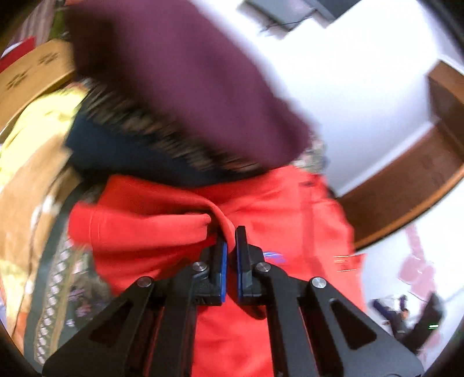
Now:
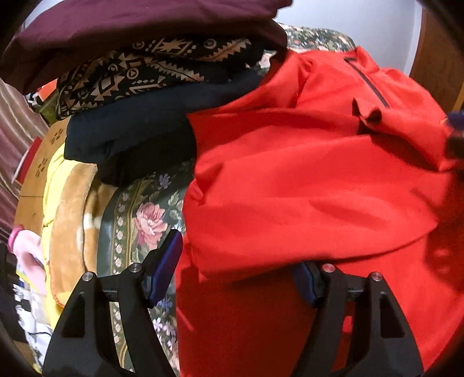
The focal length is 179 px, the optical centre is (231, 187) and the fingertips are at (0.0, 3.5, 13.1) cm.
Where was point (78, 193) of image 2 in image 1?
[49, 172]
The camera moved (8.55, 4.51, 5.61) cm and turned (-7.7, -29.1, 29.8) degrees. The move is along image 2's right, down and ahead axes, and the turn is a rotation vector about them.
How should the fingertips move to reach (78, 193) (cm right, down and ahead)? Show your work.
Match in image 1: (49, 172)
Lens distortion: large, but it mostly cancels out here
Corrected for the turn = (49, 172) rotated by (7.7, 29.1, -29.8) degrees = (182, 204)
Shift in x = 182 − 78 = 104 px
Pixels from centre = 182 − 231 = -49 px
Depth = (focal length × move right − pixels from centre × move ahead) / shift = (179 × 8.55 − (-49) × 5.61) / 104 = (1530.45 − (-274.89)) / 104 = 1805.34 / 104 = 17.4 cm
Right of the camera ≈ -20.5 cm
Down from the camera ≈ 0.8 cm
From the fingertips = (right, down, depth) − fingertips = (-20.5, 0.8, 17.4) − (0.0, 3.5, 13.1) = (-20.5, -2.7, 4.3) cm
Would closing now pinch that exact spot? no
